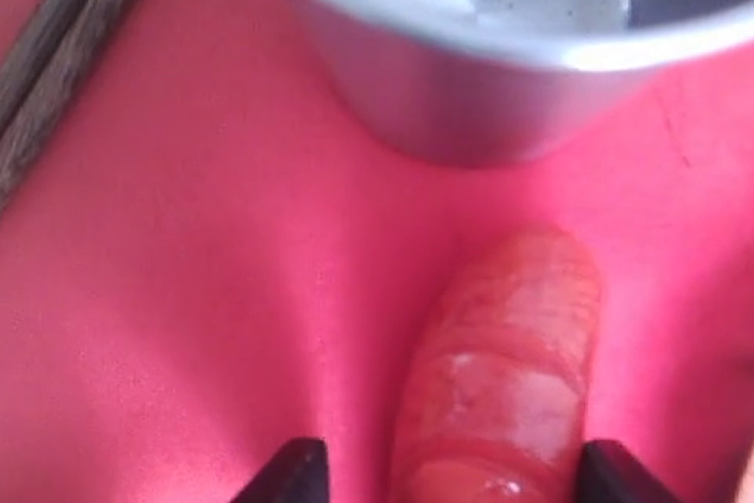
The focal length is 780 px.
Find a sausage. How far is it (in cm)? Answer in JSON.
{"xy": [492, 406], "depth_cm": 11.0}
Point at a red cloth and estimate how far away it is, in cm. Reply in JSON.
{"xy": [202, 287], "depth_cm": 13.3}
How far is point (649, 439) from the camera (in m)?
0.13
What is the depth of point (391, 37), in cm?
6.2
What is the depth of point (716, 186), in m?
0.14
